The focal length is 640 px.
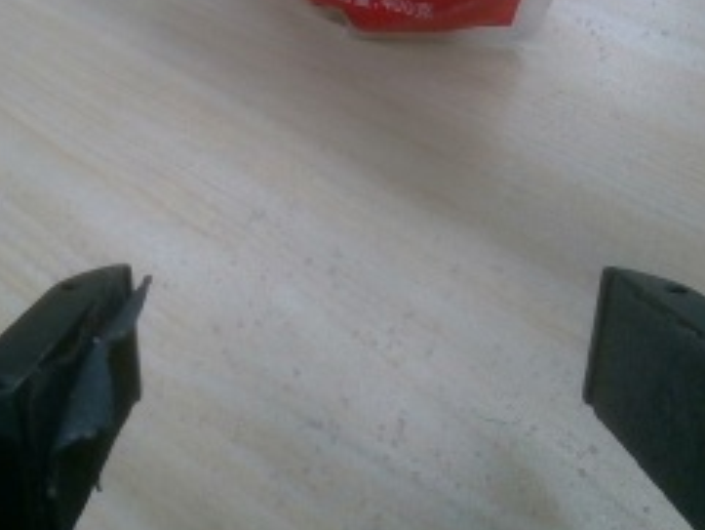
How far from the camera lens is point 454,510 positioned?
0.126 meters

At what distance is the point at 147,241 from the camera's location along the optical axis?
0.512ft

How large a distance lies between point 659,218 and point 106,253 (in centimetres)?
13.5

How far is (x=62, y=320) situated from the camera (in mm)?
74

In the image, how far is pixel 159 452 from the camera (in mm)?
131

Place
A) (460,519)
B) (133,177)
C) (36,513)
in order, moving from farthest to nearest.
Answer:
(133,177) → (460,519) → (36,513)

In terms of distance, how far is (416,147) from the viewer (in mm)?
170

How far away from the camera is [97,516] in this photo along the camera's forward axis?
12.4 cm

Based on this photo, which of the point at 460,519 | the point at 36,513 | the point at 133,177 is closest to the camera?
the point at 36,513

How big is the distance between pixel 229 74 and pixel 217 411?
10.1 cm

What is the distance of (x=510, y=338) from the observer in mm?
143

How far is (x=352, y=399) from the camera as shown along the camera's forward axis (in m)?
0.136

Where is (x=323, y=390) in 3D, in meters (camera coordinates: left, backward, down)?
(0.007, -0.137, 0.027)

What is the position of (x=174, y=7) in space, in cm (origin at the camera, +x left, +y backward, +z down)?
(5.8, -20.0, -8.3)

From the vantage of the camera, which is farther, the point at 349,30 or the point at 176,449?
the point at 349,30

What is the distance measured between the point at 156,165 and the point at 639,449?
0.132 m

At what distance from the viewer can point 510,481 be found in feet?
0.422

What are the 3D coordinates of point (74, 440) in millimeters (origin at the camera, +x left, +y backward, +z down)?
(31, -69, 20)

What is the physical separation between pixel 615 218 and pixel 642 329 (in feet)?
0.251

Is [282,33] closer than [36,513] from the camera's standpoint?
No

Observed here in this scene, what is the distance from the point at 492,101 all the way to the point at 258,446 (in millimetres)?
111

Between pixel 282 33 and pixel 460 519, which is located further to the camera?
pixel 282 33

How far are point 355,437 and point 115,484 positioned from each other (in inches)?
1.98
